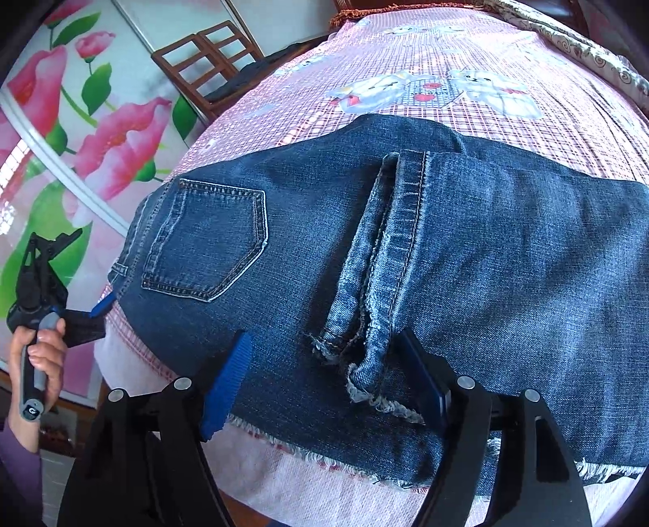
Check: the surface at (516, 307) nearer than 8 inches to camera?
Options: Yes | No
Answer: Yes
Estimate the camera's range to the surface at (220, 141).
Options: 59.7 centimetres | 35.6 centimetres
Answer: 35.6 centimetres
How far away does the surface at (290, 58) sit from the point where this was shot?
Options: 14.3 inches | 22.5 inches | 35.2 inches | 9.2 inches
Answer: 35.2 inches
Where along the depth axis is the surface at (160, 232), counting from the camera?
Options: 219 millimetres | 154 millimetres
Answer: 219 millimetres
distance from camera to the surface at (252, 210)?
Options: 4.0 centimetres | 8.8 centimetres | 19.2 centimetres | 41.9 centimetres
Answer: 19.2 centimetres
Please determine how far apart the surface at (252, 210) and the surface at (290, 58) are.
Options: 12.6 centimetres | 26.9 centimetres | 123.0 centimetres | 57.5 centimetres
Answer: 123.0 centimetres
